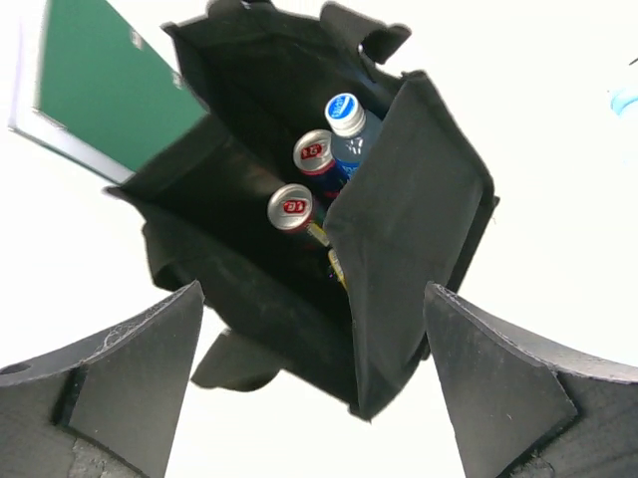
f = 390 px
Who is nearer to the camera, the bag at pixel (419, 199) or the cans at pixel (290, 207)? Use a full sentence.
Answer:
In this photo, of the bag at pixel (419, 199) and the cans at pixel (290, 207), the one closer to the camera is the bag.
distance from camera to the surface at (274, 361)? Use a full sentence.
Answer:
The distance from the camera to the surface at (274, 361) is 22.3cm.
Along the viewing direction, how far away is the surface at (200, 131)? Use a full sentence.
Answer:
The depth of the surface at (200, 131) is 29.5cm.
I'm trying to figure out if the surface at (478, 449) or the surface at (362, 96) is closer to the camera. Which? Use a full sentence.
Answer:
Weighing the surface at (478, 449) against the surface at (362, 96) for camera distance, the nearer is the surface at (478, 449).
